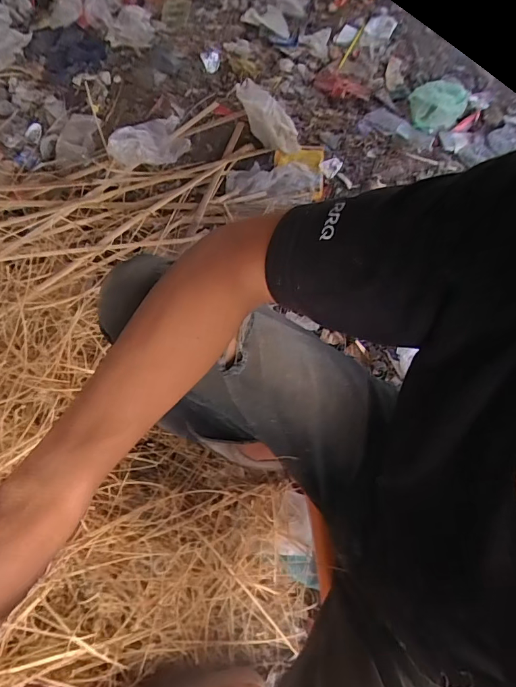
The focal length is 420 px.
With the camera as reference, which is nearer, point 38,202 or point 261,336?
point 261,336

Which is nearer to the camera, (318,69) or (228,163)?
(228,163)

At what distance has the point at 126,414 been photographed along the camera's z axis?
31.6cm

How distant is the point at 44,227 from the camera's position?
0.98 metres

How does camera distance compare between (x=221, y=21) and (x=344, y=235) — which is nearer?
(x=344, y=235)

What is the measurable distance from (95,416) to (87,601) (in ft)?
1.88

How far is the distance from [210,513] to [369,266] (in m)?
0.63

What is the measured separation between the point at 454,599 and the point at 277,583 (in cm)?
40.9

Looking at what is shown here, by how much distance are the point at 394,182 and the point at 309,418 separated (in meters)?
0.84

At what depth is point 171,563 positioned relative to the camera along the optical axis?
2.329 feet

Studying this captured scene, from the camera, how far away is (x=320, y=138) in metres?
1.12

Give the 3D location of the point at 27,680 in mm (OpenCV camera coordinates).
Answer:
(-348, 509, 634)

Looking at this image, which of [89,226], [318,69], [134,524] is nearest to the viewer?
[134,524]

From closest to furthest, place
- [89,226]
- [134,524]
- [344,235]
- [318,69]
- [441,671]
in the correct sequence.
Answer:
[344,235]
[441,671]
[134,524]
[89,226]
[318,69]

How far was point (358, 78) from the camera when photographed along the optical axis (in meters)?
1.22

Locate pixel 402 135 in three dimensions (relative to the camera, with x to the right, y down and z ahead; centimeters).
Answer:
(38.2, -55.0, 111.4)

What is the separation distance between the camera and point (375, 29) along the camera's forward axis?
1.29 meters

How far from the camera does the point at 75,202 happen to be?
99.0cm

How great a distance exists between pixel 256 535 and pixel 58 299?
25.68 inches

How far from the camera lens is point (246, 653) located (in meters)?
0.71

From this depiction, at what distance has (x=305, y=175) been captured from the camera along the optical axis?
3.486 ft

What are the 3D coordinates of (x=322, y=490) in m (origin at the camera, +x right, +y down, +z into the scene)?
(0.081, 0.185, 0.527)

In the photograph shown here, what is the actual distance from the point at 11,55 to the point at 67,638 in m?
1.48
